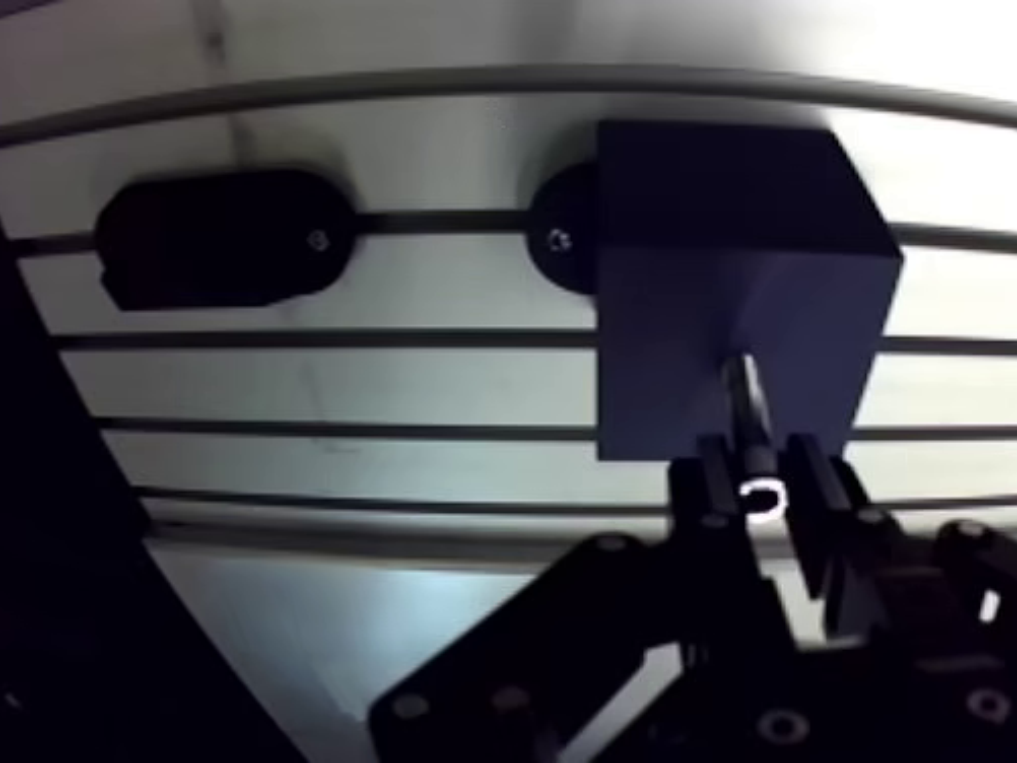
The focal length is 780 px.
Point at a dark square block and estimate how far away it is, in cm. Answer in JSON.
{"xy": [729, 264], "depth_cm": 18.1}
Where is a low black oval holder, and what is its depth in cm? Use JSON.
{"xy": [218, 240], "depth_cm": 23.2}
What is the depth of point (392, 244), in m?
0.26
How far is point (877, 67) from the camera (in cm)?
21.4
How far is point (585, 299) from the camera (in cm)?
27.5
